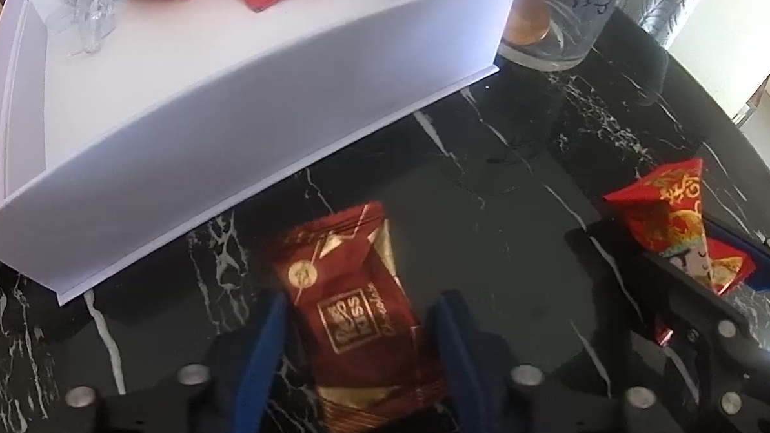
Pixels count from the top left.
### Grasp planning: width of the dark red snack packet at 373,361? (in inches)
1.4in

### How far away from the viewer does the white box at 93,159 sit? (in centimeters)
9.0cm

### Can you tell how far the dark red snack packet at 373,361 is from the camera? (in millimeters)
112mm

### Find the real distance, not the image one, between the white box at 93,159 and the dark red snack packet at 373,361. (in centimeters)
10.0cm

